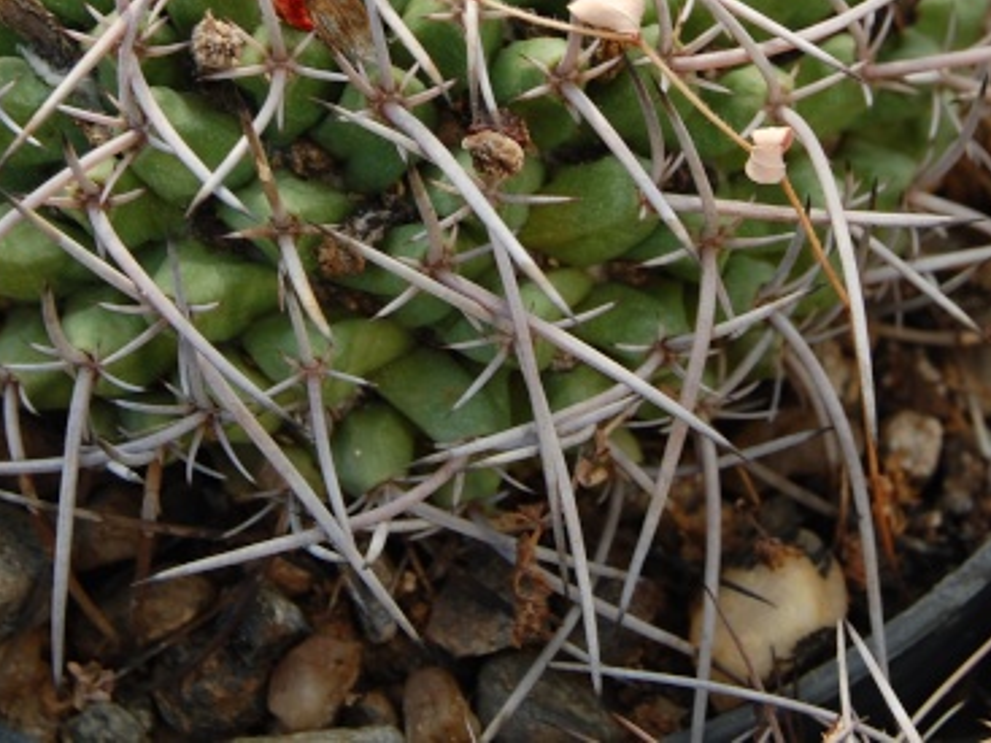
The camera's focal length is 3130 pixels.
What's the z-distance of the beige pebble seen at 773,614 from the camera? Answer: 246 millimetres
